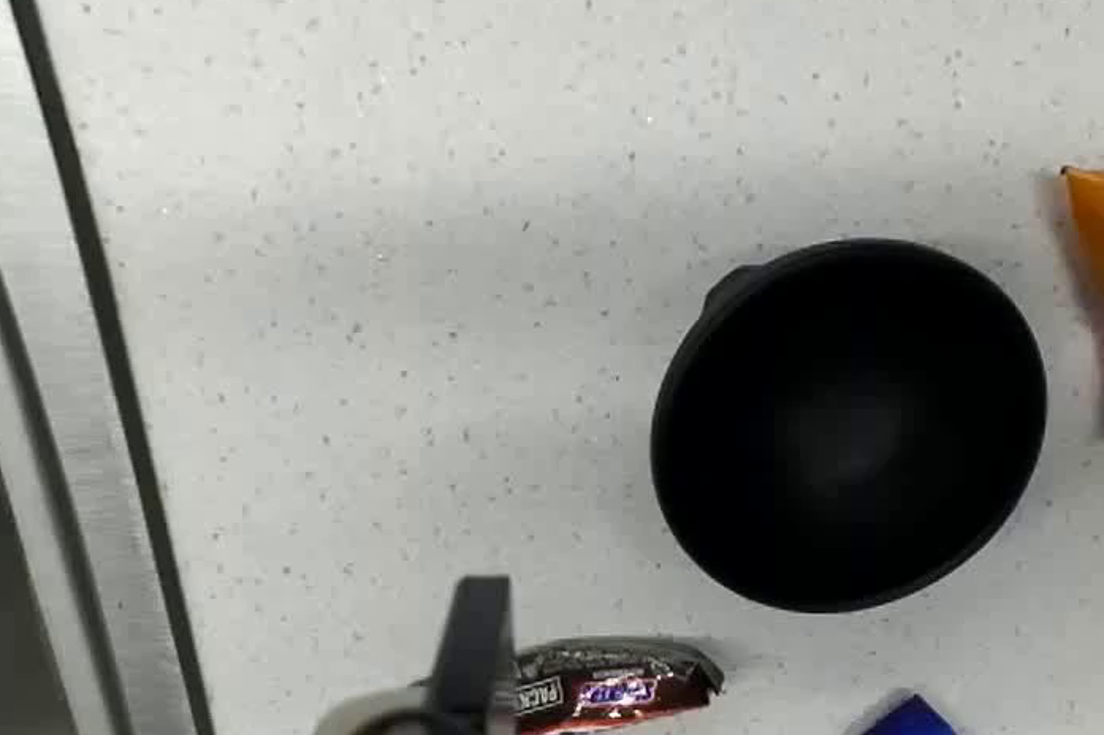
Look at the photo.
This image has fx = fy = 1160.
estimated depth of the black bowl - 0.376 meters.
the black bowl grip opening - 0.119 meters.
